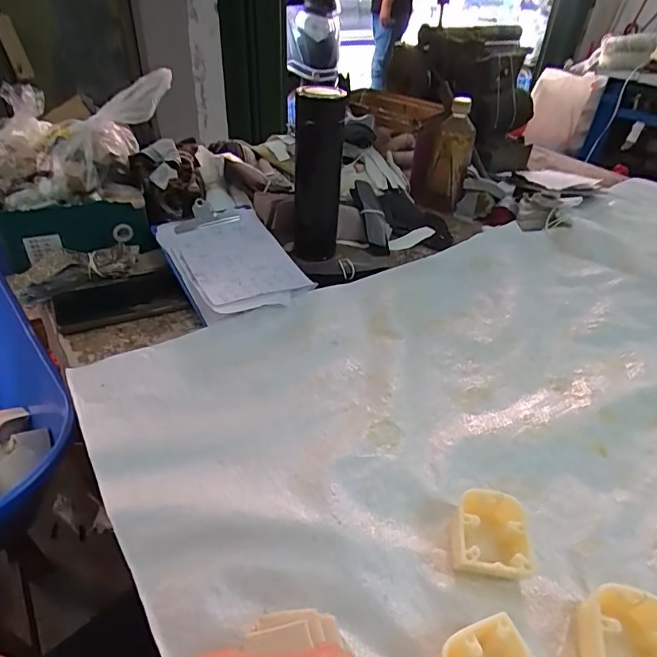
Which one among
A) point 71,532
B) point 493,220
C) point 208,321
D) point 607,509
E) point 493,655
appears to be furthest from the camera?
point 71,532

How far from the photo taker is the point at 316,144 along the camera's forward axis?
0.627m

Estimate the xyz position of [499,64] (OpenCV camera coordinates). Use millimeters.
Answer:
(344, -530, 933)

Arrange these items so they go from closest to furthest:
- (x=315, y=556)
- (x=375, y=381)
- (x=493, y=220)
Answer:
(x=315, y=556), (x=375, y=381), (x=493, y=220)

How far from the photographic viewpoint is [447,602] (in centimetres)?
31.3

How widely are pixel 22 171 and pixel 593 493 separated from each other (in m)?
0.751

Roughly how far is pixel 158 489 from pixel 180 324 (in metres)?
0.230

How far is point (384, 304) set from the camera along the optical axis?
587 millimetres

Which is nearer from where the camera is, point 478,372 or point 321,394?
point 321,394

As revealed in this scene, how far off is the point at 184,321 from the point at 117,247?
13.8 cm

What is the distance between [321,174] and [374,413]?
378 mm

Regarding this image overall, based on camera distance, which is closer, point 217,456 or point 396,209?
point 217,456

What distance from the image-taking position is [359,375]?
49.1 centimetres

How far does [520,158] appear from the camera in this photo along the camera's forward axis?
1.064 m

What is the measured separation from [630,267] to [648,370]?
24.0 centimetres

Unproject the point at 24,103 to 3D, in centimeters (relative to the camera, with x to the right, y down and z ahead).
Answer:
(-46.8, -34.7, 71.5)

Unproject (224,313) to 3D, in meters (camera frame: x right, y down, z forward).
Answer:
(-0.120, -0.018, 0.538)

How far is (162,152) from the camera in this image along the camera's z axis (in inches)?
25.42

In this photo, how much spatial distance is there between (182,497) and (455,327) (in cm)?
36.9

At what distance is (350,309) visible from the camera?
0.575 metres

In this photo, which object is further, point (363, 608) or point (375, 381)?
point (375, 381)

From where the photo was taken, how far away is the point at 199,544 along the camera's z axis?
12.74 inches

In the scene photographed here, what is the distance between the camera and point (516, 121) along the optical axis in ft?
3.366
